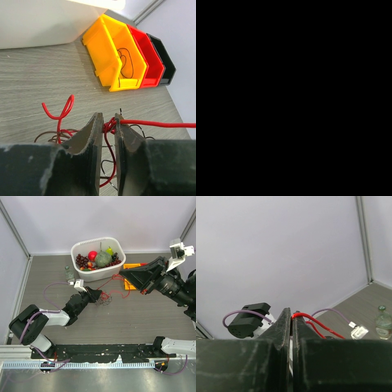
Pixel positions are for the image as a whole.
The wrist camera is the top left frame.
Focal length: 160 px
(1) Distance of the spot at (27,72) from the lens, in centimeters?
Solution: Estimated at 27.5cm.
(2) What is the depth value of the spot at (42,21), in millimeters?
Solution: About 222mm.
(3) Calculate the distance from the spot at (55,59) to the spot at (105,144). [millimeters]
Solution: Close to 193mm.
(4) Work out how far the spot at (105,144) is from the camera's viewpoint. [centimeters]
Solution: It's 31.4cm away.
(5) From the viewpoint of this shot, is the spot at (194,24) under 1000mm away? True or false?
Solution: True.
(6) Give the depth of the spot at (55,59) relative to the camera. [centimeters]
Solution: Roughly 32.6cm.
